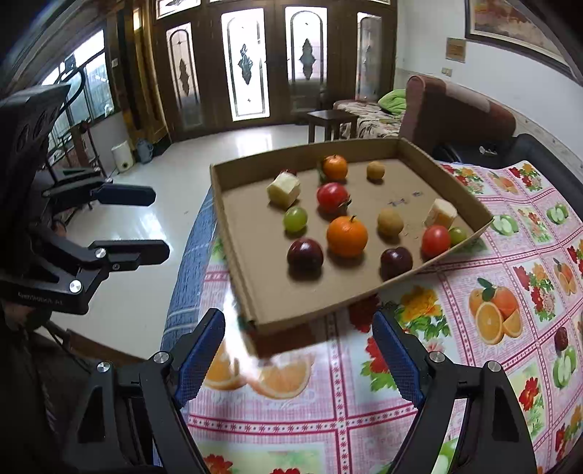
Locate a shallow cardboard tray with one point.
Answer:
(310, 310)

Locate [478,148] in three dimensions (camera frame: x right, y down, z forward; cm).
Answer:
(122.0, -68.9, 102.6)

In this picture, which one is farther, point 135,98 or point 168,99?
point 168,99

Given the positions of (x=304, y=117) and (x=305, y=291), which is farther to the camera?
(x=304, y=117)

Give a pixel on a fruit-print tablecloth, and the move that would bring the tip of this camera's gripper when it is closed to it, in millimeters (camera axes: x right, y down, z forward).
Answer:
(468, 340), offset (153, 44, 18)

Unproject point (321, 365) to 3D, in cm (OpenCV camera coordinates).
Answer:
(1.8, 8.2, 14.6)

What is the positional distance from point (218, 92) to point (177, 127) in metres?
0.770

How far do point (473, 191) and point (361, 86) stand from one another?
312.8 cm

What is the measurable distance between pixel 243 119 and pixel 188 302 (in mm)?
3176

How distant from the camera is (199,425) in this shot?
107 mm

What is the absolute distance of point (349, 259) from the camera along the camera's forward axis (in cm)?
19.9

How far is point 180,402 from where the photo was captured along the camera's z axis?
0.183ft

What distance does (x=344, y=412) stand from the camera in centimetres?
12.2

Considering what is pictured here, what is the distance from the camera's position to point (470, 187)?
30.0 cm

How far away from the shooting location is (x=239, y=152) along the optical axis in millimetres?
2207

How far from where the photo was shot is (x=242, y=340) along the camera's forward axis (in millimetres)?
154

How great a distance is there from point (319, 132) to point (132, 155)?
2503 millimetres

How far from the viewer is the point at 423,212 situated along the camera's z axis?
0.246 meters
